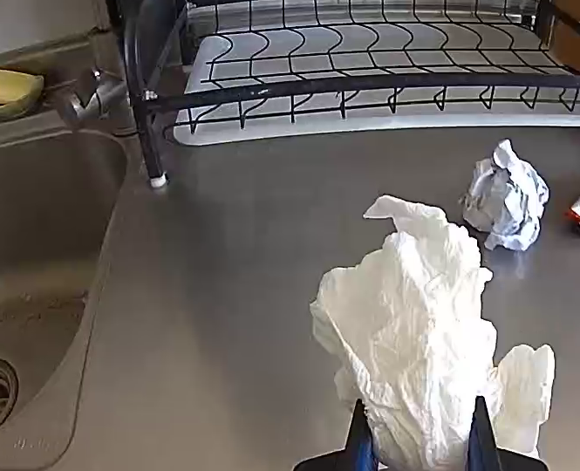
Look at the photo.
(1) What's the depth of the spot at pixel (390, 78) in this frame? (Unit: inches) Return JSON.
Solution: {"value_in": 13.9}
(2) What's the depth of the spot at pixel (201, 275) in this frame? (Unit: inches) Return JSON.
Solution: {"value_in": 13.2}
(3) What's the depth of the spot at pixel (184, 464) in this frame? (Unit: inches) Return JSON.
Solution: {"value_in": 9.5}
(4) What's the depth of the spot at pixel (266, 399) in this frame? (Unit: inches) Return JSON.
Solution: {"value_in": 10.4}
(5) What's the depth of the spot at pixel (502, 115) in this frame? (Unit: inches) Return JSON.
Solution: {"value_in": 15.7}
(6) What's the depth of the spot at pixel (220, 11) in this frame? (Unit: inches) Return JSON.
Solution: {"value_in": 21.7}
